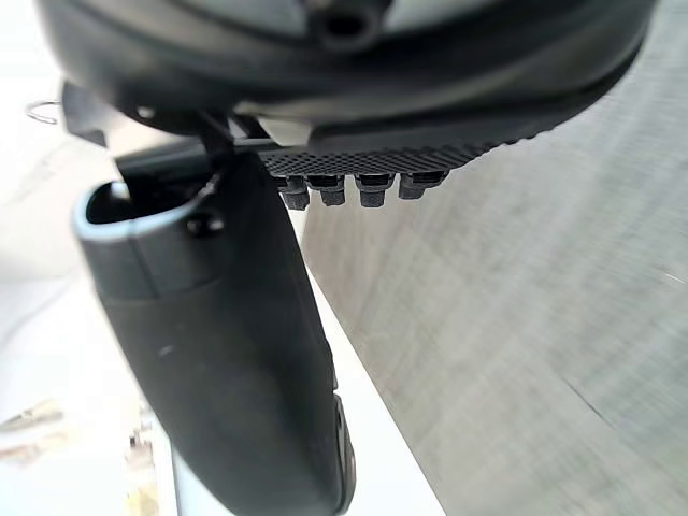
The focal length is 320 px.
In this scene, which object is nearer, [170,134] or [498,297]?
[170,134]

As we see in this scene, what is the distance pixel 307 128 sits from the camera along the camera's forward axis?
64mm

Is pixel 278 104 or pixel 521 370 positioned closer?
pixel 278 104

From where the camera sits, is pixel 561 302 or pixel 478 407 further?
pixel 478 407

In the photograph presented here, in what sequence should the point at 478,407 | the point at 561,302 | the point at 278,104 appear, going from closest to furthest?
the point at 278,104 → the point at 561,302 → the point at 478,407

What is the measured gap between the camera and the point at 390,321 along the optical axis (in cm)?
113.2

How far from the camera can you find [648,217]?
0.52 meters

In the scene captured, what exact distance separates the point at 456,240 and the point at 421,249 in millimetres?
131

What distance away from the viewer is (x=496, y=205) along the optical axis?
75.0cm

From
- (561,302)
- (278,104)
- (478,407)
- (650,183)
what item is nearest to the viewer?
(278,104)

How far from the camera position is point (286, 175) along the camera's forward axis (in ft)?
0.35

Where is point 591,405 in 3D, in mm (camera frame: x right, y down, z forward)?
(465, 270, 620)

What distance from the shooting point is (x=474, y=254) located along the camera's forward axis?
81.3 cm

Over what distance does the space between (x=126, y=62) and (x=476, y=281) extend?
33.48 inches

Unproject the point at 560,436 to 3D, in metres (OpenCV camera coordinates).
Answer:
(0.440, 0.358, 0.673)

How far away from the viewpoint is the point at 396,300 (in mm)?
1097

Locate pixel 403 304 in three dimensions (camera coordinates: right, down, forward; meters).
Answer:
(0.179, 0.132, 1.065)

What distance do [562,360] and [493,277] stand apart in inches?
8.59

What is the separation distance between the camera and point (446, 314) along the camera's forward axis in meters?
0.91

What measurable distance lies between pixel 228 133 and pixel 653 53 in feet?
2.37

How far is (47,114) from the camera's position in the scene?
4.374 ft

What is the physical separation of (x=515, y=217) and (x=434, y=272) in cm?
28.0

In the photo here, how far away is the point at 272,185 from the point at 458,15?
0.04 metres
